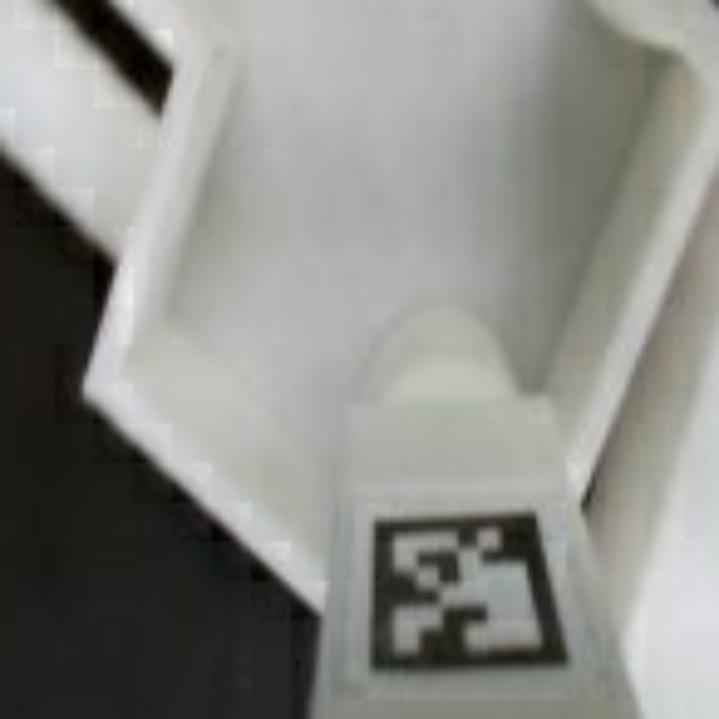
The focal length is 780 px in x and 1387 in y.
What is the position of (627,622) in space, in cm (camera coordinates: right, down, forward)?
(4.3, 2.4, 12.1)

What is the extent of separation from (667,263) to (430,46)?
0.152 ft

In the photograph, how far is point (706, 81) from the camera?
0.356 ft

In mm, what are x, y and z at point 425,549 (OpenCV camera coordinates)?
(7, 11, 81)

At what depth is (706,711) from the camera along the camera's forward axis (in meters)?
0.121

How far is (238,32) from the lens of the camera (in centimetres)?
13.8

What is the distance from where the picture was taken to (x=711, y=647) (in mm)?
120

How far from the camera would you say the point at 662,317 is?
0.127 meters

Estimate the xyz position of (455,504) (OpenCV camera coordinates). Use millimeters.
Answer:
(11, 9, 85)

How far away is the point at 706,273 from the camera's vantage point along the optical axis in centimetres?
11.9

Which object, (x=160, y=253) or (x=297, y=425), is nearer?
(x=160, y=253)

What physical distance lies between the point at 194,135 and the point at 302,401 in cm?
3.7

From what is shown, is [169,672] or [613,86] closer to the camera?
[613,86]

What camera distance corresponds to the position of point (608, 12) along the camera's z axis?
128 millimetres

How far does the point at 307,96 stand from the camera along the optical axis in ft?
0.455

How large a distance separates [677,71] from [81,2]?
10.1 cm

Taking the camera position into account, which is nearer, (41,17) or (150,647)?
(41,17)

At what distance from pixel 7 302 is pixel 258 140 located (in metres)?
0.050

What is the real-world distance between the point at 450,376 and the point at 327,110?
36 mm

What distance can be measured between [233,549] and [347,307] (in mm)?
36

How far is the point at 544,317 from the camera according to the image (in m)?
0.142
